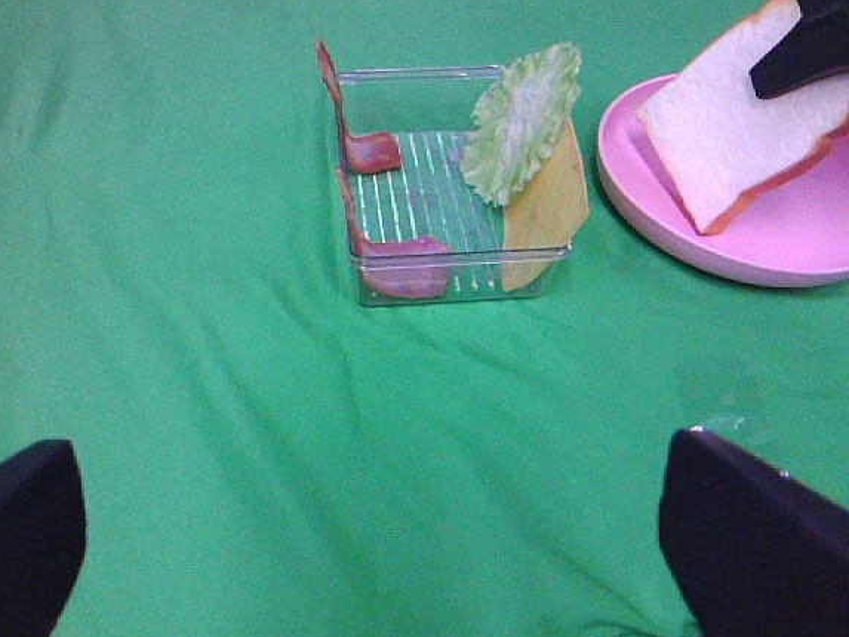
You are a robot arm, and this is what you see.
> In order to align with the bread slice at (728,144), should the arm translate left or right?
right
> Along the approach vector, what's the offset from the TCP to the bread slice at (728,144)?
380mm
